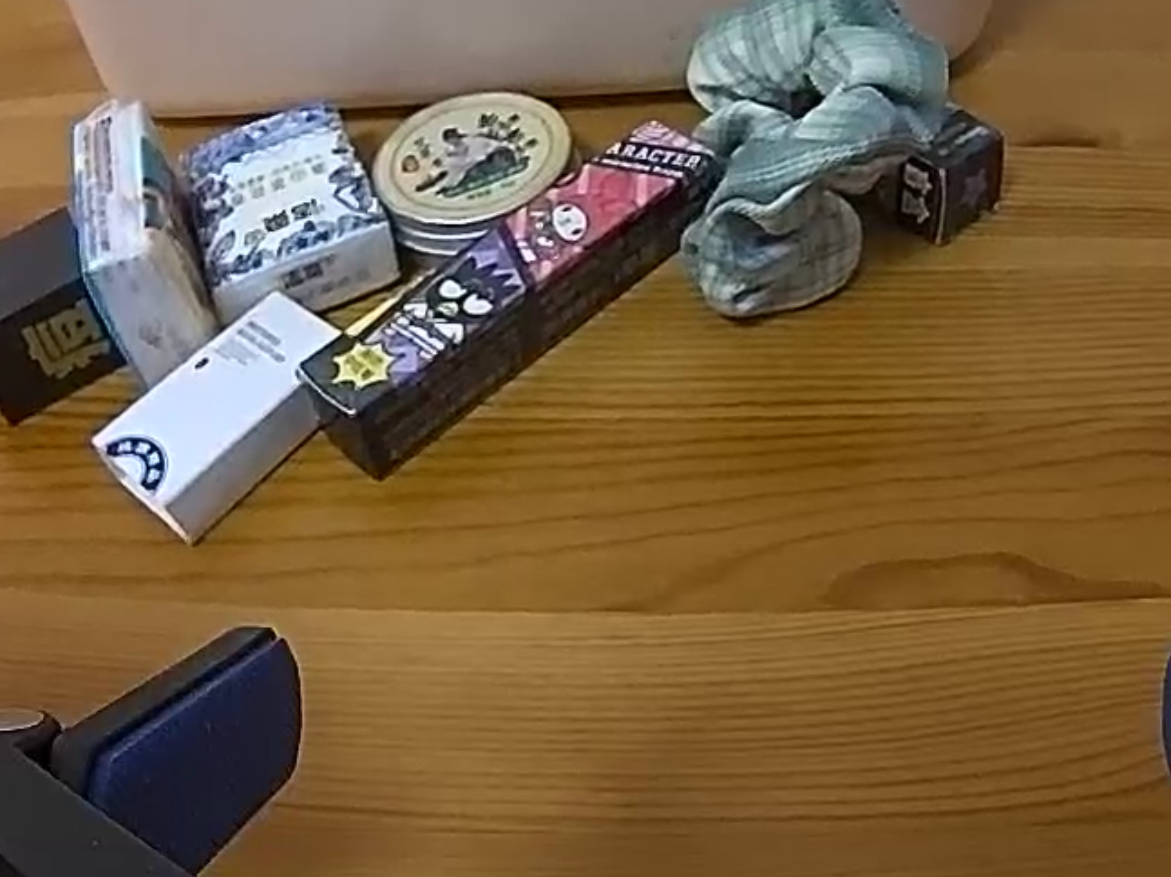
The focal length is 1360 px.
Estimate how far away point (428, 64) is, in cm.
36.8
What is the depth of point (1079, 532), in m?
0.279
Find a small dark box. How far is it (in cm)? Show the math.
Pixel: (954, 181)
Opposite edges: (909, 229), (999, 132)
Span in the image = sqrt((999 - 909)^2 + (229 - 132)^2) = 132 px
Physical span ≈ 3.3 cm
Distance from the camera = focal length * physical span / span in the image = 1360 * 3.3 / 132 = 34.0 cm
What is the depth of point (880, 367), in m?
0.315
